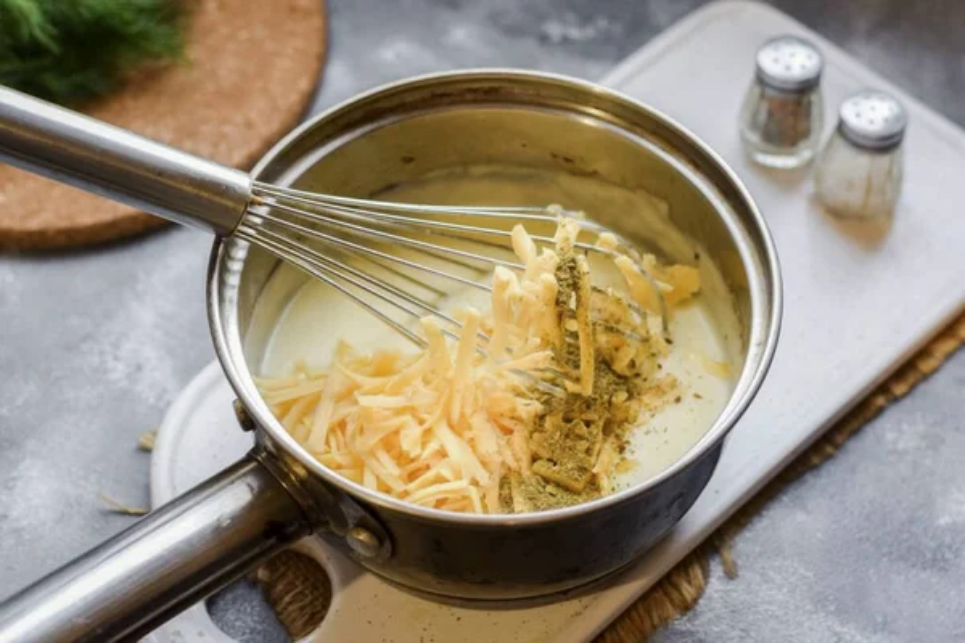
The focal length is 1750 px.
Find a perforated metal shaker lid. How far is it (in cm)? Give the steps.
Position in the image: (872, 121)
Edge pixels: (838, 113), (906, 126)
Size in pixels = √((906 − 838)² + (126 − 113)²) = 69 px
Physical size ≈ 2.3 cm
Depth = focal length × physical size ÷ size in pixels = 1750 × 2.3 ÷ 69 = 58.3 cm
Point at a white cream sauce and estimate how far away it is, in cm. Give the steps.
Position in the image: (365, 330)
Edge pixels: (275, 275), (732, 381)
Size in pixels = √((732 − 275)² + (381 − 275)²) = 469 px
Physical size ≈ 14.8 cm
Depth = focal length × physical size ÷ size in pixels = 1750 × 14.8 ÷ 469 = 55.2 cm
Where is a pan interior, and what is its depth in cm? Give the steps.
Position in the image: (518, 179)
Edge pixels: (234, 246), (745, 270)
Size in pixels = √((745 − 234)² + (270 − 246)²) = 512 px
Physical size ≈ 16.3 cm
Depth = focal length × physical size ÷ size in pixels = 1750 × 16.3 ÷ 512 = 55.7 cm
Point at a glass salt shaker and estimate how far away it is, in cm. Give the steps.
Position in the image: (784, 105)
Edge pixels: (776, 166), (792, 36)
Size in pixels = √((792 − 776)² + (166 − 36)²) = 131 px
Physical size ≈ 4.5 cm
Depth = focal length × physical size ÷ size in pixels = 1750 × 4.5 ÷ 131 = 60.1 cm
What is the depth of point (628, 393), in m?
0.524
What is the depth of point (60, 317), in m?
0.597
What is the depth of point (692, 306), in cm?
56.0
